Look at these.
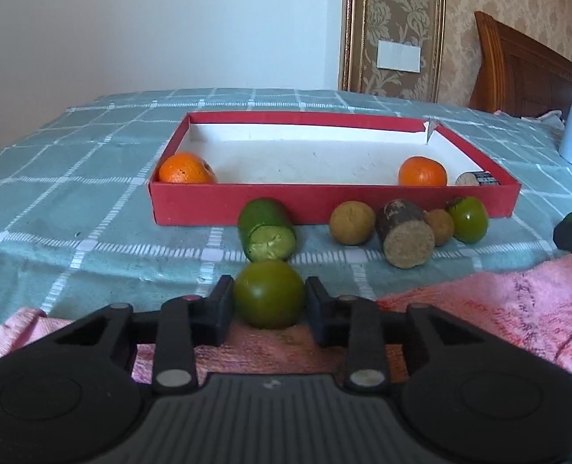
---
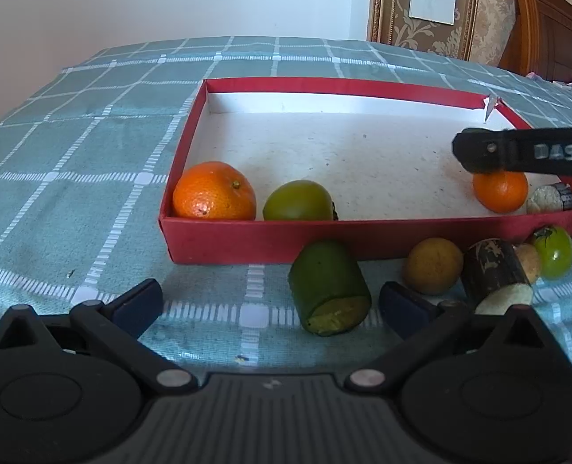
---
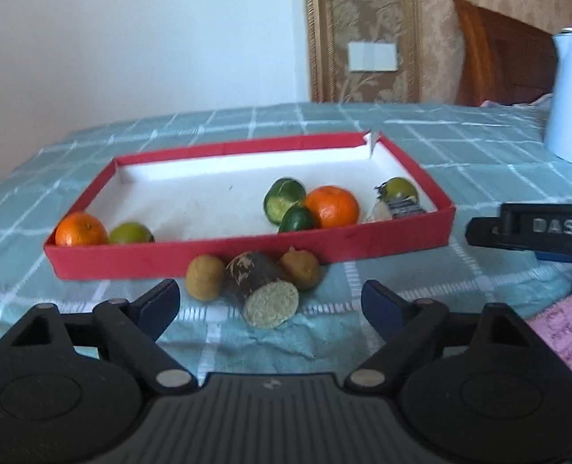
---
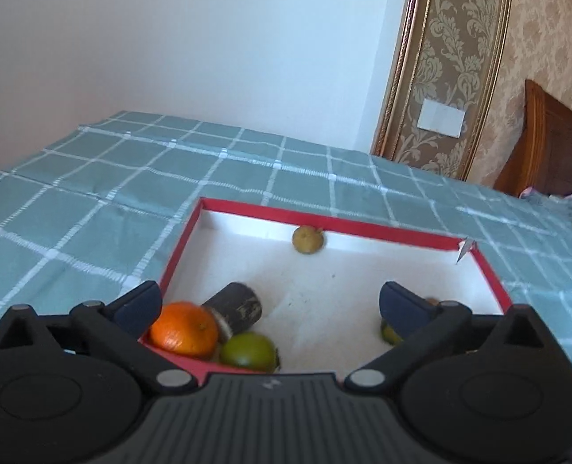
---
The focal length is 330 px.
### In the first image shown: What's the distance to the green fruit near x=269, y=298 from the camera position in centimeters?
13.5 cm

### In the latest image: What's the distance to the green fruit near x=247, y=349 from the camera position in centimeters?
18.9 cm

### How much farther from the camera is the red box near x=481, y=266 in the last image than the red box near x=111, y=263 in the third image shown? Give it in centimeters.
12.2 cm

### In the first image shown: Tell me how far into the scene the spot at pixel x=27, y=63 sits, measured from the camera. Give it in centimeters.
62.1 cm

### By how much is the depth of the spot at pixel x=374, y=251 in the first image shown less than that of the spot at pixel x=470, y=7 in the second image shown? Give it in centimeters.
51.6 cm

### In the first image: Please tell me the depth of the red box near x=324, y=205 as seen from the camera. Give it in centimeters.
21.9 cm

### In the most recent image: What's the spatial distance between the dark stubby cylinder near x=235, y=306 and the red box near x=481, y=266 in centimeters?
27.9 cm

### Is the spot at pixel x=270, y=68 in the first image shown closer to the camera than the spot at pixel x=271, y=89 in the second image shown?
Nope

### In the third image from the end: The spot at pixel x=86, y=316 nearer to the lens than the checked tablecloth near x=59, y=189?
Yep

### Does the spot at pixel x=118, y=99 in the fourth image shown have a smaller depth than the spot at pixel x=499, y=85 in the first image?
Yep

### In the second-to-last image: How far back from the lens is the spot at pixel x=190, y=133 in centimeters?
52.9 cm

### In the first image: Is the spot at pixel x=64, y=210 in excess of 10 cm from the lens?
Yep

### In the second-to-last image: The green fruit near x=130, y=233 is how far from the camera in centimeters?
21.4 cm

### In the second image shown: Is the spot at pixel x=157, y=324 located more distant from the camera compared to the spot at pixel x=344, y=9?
Nope

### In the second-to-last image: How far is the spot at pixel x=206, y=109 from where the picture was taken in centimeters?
88.3 cm

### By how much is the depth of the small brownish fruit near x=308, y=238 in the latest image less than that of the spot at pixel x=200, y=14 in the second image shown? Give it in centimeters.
34.8 cm

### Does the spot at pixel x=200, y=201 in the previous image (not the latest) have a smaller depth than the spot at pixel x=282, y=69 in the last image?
Yep

